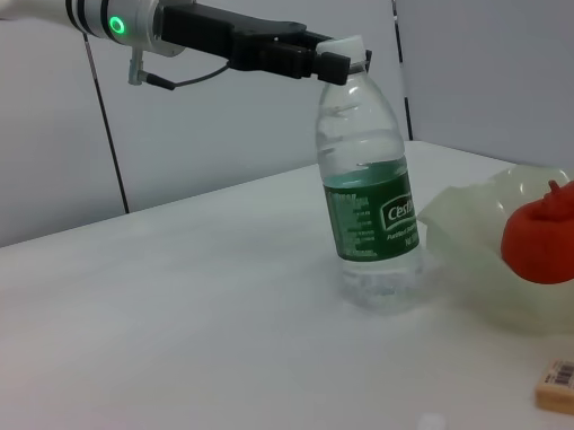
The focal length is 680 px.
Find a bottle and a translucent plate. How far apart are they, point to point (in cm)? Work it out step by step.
Bottle: at (359, 141), depth ≈ 45.3 cm
Translucent plate: at (465, 218), depth ≈ 52.2 cm
Gap across the image ≈ 10.5 cm
Depth gap = 52.2 - 45.3 = 6.9 cm
Total distance = sqrt(gap across the image^2 + depth gap^2) = sqrt(10.5^2 + 6.9^2) = 12.6 cm
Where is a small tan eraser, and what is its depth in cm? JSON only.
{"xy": [565, 387], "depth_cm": 34.5}
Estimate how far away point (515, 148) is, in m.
0.768
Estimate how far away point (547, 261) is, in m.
0.442
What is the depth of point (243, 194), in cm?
84.0
